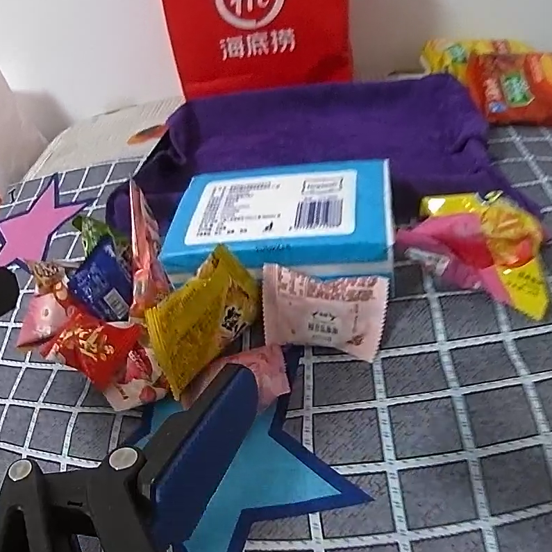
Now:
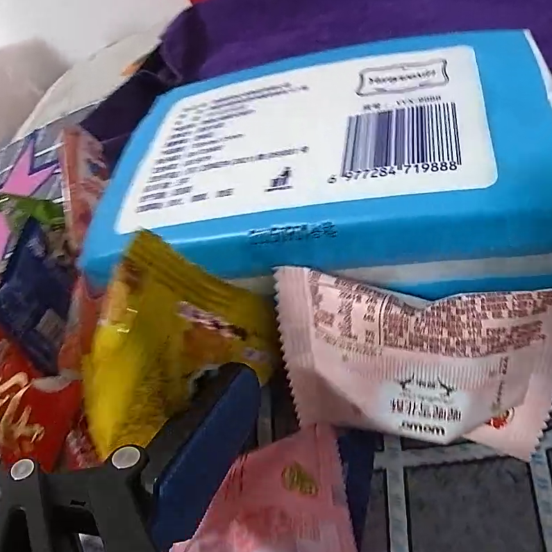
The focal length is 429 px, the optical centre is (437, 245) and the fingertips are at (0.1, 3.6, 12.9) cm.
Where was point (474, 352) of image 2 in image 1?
[342, 299]
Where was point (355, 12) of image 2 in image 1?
[302, 126]
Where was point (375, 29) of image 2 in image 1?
[314, 142]
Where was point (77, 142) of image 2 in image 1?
[138, 194]
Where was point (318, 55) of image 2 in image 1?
[283, 168]
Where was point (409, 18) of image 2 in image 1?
[336, 133]
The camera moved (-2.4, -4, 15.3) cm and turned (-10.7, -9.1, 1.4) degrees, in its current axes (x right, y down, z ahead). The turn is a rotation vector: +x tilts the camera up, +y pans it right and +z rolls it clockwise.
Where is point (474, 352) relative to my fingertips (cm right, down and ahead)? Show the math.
Same point in image 1: (342, 299)
Lens distortion: small
With the camera's turn undone = (342, 299) rotated by (10.7, 9.1, -1.4) degrees = (412, 220)
Parallax in y = 220 − 352 = -132 px
Pixels from centre = 220 − 245 = -25 px
Depth = (focal length × move down − pixels from centre × move ahead) / parallax = (429 × (-4) − (-25) × 15.3) / (-132) = (-1716 − (-382.5)) / (-132) = -1333.5 / (-132) = 10.1 cm
Right of the camera = (x − centre x) × depth / focal length = (474 − 437) × 10.1 / 429 = 0.9 cm
Down from the camera = (y − centre y) × depth / focal length = (352 − 245) × 10.1 / 429 = 2.5 cm
From the fingertips = (right, down, depth) − fingertips = (0.9, 2.5, 10.1) − (0.1, 3.6, 12.9) = (0.8, -1.1, -2.8) cm
Between the fingers? maybe
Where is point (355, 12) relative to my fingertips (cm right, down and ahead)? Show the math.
Same point in image 1: (302, 126)
Lens distortion: too large to triangulate
Depth ≈ 28.1 cm
Right of the camera ≈ -6.1 cm
Down from the camera ≈ -17.4 cm
From the fingertips = (right, down, depth) − fingertips = (-6.1, -17.4, 28.1) − (0.1, 3.6, 12.9) = (-6.2, -21.0, 15.2) cm
Between the fingers? no
